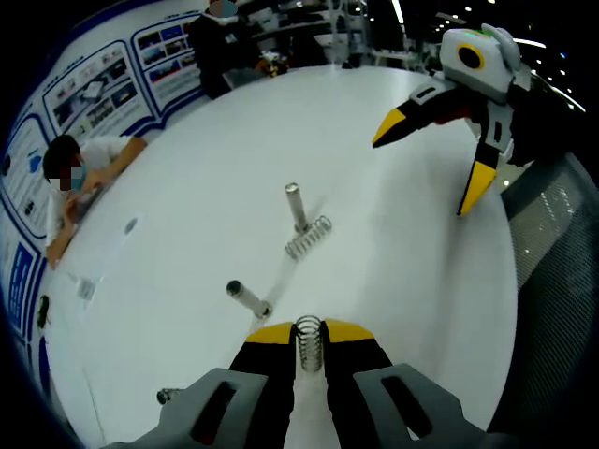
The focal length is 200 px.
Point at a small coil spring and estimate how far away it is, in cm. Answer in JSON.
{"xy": [316, 231], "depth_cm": 19.6}
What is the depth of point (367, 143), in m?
0.294
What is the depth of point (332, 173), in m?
0.256
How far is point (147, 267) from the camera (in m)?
0.208
